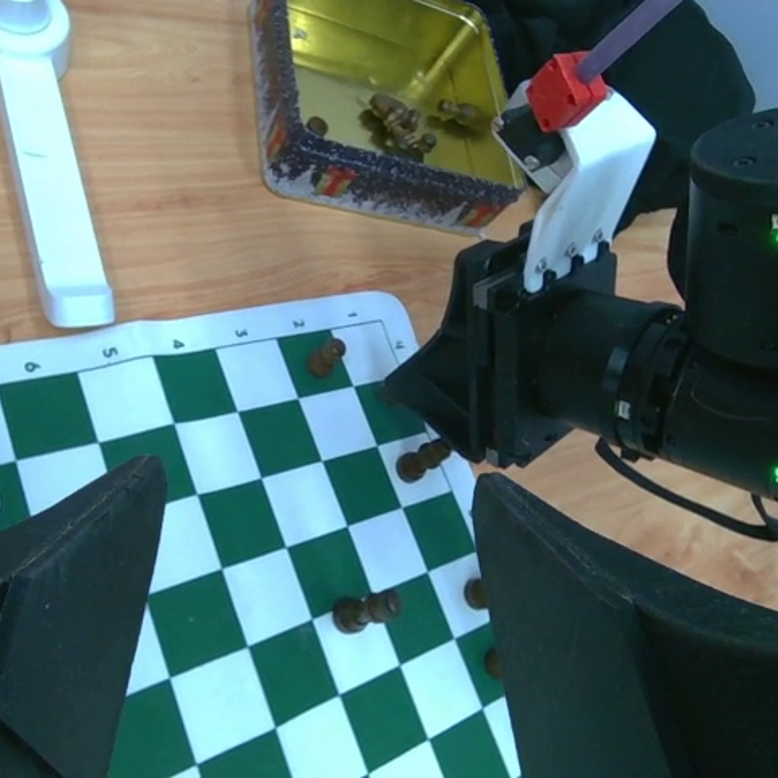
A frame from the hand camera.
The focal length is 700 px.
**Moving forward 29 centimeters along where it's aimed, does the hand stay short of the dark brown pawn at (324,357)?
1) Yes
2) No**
2)

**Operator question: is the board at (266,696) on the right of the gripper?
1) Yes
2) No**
2)

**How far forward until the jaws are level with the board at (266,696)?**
17 millimeters

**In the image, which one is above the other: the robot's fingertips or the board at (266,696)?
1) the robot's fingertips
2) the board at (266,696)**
1)

